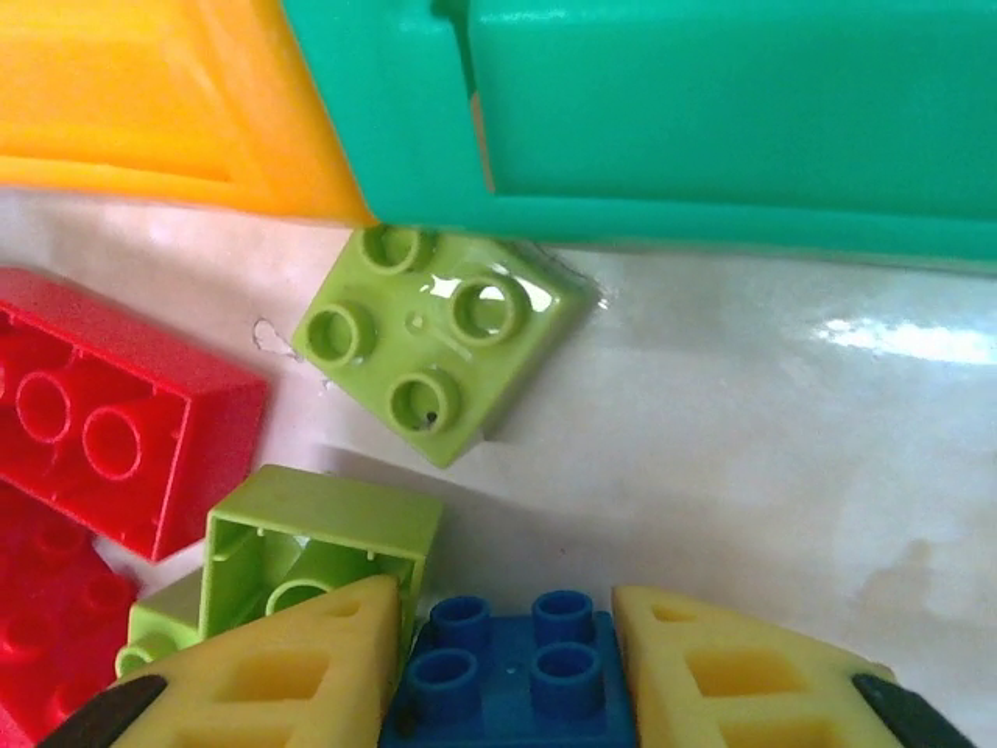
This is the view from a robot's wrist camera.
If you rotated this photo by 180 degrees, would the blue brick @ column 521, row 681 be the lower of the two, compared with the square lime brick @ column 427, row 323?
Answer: no
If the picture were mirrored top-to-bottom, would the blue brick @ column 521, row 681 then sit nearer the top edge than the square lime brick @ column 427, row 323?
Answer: yes
